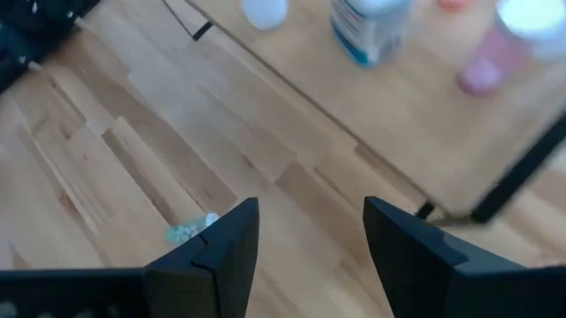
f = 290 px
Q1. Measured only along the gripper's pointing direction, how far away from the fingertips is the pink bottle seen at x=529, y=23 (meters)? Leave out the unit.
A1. 0.046

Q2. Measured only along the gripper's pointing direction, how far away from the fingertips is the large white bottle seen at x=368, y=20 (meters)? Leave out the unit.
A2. 0.082

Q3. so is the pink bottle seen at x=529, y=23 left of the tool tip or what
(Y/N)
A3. N

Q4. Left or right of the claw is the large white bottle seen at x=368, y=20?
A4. right

